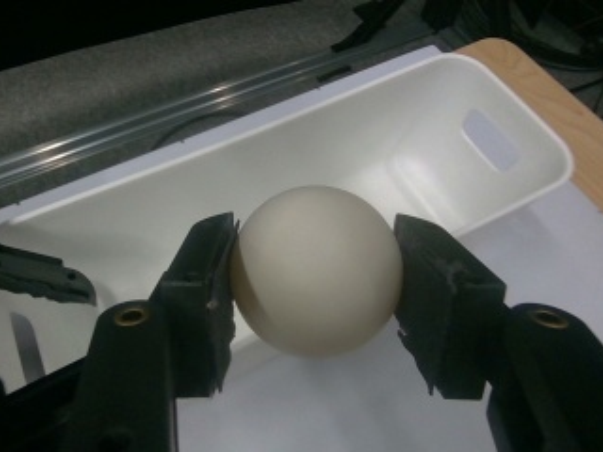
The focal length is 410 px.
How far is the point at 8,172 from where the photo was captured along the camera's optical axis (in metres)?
1.044

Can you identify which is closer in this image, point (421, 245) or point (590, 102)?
point (421, 245)

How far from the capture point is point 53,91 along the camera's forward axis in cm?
117.7

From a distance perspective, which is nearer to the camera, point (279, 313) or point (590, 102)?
point (279, 313)

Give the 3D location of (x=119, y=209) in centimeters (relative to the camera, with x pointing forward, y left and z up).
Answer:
(20.3, 9.3, 0.8)

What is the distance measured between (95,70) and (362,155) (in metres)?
1.229

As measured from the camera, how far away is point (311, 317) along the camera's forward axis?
0.084m

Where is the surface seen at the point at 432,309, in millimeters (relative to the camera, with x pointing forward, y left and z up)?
(81, -25, -16)

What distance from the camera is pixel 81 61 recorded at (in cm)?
123.0

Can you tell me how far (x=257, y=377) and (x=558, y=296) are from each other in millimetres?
205

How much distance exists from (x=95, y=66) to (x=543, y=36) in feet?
4.594

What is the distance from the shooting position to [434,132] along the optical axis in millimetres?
283

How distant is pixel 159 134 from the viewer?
46.07 inches

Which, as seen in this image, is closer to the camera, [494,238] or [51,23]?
[494,238]

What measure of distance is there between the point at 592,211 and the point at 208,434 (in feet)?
1.011

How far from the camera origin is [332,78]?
1.264 metres

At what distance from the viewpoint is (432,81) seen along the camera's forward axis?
253mm
